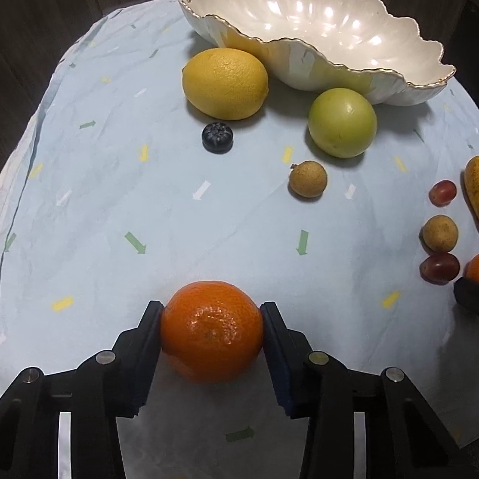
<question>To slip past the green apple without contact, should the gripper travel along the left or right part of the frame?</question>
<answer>left</answer>
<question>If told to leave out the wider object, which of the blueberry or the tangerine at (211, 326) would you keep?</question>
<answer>the blueberry</answer>
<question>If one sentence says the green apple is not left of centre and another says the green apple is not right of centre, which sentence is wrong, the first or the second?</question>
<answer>the second</answer>
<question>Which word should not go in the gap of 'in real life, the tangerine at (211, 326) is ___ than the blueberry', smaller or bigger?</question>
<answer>smaller</answer>
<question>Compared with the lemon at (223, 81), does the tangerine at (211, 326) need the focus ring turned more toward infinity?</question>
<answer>no</answer>
